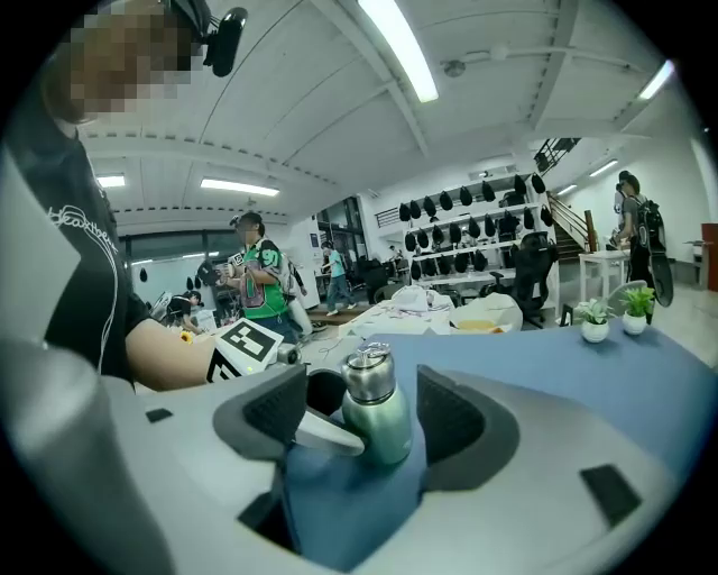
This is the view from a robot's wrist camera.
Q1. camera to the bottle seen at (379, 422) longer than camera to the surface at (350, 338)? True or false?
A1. false

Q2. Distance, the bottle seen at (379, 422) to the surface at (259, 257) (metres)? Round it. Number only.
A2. 1.26

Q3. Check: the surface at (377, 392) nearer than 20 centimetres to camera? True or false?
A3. true

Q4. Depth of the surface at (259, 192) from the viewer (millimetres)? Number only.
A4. 2130

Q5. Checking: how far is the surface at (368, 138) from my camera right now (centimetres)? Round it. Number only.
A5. 197

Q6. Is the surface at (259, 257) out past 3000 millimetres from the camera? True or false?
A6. false

